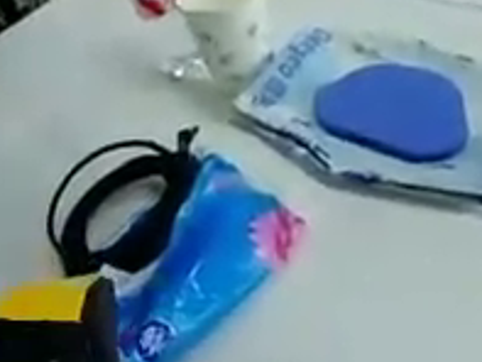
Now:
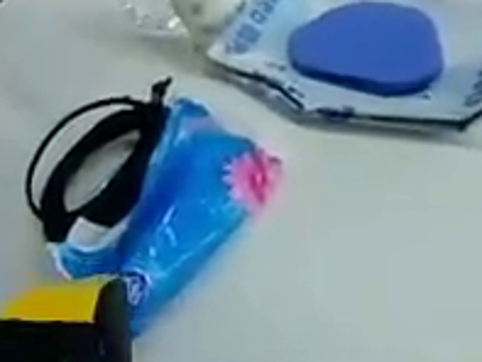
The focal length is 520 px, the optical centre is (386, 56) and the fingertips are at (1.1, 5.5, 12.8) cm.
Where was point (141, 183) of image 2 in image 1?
[168, 236]
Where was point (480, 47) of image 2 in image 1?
out of view
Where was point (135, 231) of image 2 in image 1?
[161, 281]
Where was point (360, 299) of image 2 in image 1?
out of view
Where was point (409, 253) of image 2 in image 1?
[429, 320]
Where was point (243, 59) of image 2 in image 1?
[269, 113]
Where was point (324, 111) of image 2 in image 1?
[350, 174]
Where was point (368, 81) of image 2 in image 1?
[394, 147]
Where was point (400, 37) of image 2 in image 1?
[426, 105]
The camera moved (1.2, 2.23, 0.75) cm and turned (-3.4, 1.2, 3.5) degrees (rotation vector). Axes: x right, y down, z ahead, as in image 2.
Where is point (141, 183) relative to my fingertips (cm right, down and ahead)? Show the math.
Same point in image 1: (168, 236)
Lens distortion: too large to triangulate
Depth by eye ≈ 25.5 cm
Right of the camera ≈ -13.4 cm
Down from the camera ≈ 7.0 cm
From the fingertips = (right, down, depth) - fingertips = (-13.4, 7.0, 25.5) - (1.1, 5.5, 12.8) = (-14.5, 1.5, 12.7) cm
Between the fingers? no
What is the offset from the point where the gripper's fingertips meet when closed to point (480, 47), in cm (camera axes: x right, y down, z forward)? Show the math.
Same point in image 1: out of view, so can't triangulate
Depth by eye ≈ 32.1 cm
Right of the camera = (x - centre x) * depth / focal length = (480 - 386) * 32.1 / 520 = 5.8 cm
Down from the camera = (y - centre y) * depth / focal length = (47 - 56) * 32.1 / 520 = -0.6 cm
From the fingertips = (right, down, depth) - fingertips = (5.8, -0.6, 32.1) - (1.1, 5.5, 12.8) = (4.7, -6.1, 19.3) cm
Between the fingers? no
